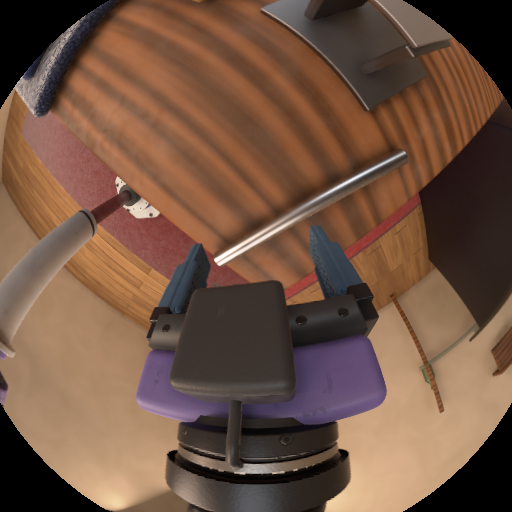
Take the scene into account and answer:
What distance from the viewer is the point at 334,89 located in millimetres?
108

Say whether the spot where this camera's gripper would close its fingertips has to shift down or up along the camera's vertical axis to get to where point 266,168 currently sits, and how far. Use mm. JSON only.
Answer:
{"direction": "up", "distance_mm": 80}

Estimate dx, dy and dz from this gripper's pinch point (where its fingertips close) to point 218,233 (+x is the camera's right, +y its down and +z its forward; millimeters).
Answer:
(-45, -19, 50)

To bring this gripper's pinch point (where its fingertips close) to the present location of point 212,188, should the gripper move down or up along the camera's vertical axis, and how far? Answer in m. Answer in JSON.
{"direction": "up", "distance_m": 0.064}

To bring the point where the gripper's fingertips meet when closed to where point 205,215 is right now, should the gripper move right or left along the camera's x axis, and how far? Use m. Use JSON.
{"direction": "left", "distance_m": 0.058}

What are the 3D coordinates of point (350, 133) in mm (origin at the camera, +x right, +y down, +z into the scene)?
(98, -127, 135)

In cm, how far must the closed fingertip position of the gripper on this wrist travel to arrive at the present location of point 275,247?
6.6

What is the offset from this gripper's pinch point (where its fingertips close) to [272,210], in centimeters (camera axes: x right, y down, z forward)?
(1.7, -4.2, 3.3)

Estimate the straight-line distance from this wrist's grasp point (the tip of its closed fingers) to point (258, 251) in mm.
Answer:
65

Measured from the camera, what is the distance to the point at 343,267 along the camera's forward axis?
0.097m

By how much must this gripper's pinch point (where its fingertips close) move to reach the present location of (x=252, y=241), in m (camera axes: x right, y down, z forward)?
(-0.004, -0.008, 0.034)

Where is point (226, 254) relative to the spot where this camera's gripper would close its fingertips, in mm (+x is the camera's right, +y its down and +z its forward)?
(-35, 6, 45)

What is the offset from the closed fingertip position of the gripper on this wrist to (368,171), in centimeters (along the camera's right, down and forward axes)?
(11.5, -7.9, -1.5)

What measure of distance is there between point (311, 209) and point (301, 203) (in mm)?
12

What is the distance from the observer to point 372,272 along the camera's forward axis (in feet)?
3.897

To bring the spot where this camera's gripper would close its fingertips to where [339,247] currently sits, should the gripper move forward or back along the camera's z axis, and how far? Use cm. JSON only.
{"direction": "back", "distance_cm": 4.5}

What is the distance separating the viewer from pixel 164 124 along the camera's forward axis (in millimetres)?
130

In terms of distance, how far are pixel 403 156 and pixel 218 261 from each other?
25.0cm

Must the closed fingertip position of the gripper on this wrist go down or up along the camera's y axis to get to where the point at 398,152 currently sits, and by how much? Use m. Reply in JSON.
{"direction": "up", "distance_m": 0.106}
